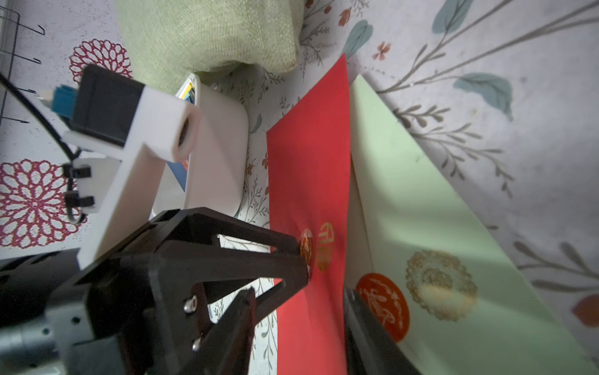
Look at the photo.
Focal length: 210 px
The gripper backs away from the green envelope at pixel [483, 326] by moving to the left.
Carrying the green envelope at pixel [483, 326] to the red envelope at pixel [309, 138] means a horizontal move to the left in the frame.
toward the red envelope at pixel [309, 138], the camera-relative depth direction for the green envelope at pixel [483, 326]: farther
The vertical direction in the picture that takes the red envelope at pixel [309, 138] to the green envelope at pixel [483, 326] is down.
